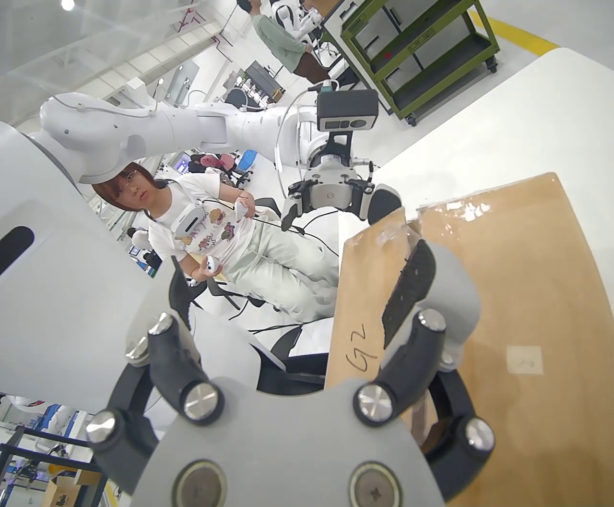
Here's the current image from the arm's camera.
What's the 3D distance point (389, 158) to point (125, 53) (m)? -> 5.63 meters
Is distance camera to point (125, 53) smaller than 2 meters? -> no
Tell me the distance from the viewpoint to point (367, 30). In m, please. -> 1.36 meters
Along the viewing direction, how far away is point (514, 347) (m)? -> 0.15 meters
Please report the distance between the lens and point (377, 69). In m, please. -> 1.35 meters
